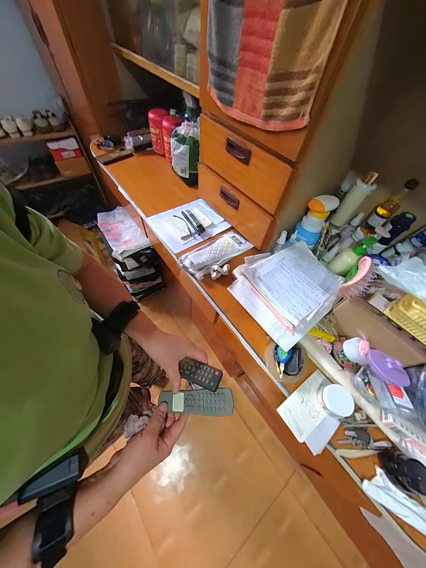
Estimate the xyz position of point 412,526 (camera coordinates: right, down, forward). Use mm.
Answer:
(341, 414, 306)

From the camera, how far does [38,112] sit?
4.883ft

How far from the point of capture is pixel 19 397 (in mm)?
178

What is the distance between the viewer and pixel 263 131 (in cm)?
44.3

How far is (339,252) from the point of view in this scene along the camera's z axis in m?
0.574

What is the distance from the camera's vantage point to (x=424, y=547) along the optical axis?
0.304 metres

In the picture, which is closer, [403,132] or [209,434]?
[403,132]

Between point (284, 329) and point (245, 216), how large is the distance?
17.12 inches

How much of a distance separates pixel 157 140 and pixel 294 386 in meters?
1.298

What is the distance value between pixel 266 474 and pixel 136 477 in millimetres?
973

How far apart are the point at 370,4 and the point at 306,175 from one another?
0.867 feet

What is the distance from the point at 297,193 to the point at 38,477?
715mm

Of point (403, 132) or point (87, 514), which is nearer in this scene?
point (87, 514)

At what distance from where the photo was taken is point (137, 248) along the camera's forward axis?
1.061 meters

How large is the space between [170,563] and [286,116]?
5.177 ft

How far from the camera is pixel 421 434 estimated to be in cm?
35.0

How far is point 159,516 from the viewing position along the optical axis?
82.9 centimetres

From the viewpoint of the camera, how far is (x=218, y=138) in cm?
60.9

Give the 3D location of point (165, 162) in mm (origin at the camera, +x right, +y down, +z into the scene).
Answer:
(-270, -698, 1074)

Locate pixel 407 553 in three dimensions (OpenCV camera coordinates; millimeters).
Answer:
(512, 711, 471)

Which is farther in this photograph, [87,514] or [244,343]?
[244,343]

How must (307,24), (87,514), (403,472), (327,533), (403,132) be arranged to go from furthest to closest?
(327,533) > (403,132) > (403,472) > (307,24) > (87,514)

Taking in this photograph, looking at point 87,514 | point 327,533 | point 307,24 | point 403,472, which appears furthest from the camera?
point 327,533
